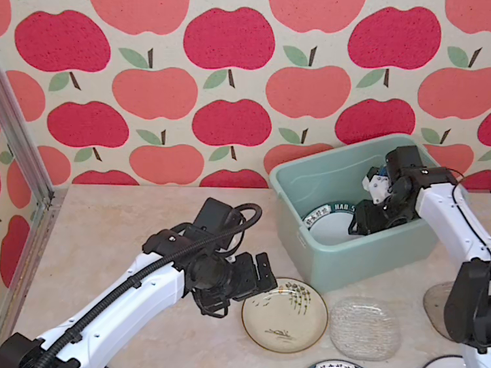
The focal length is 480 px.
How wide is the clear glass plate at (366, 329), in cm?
15.1
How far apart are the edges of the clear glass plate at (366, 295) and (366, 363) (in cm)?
14.4
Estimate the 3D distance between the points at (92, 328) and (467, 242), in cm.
51.8
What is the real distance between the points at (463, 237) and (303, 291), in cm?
40.1
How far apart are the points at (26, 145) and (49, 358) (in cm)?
82.4
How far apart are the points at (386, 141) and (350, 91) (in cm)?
13.9
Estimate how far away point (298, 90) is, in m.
1.054
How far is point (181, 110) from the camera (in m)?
1.097
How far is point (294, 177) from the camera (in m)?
1.048
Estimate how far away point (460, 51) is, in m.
0.990
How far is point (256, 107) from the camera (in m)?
1.095
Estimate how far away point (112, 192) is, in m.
1.237
